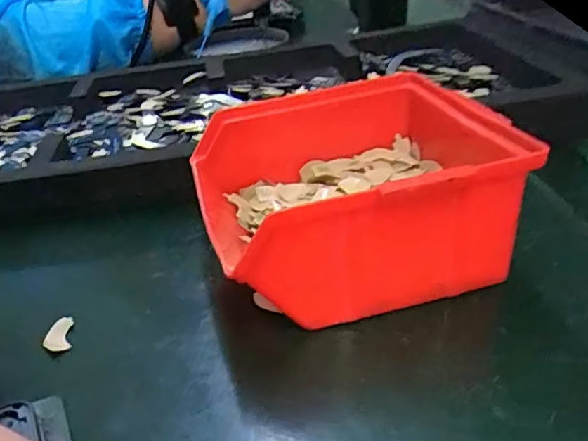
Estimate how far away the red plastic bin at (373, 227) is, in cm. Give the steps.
Edges: (202, 223), (548, 153)
Actual size ~ 17.2 cm
Size in pixels = sqrt((548 - 202)**2 + (223 - 153)**2) = 353 px
Focal length ~ 550 px
Depth = focal length * actual size / size in pixels = 550 * 17.2 / 353 = 26.8 cm
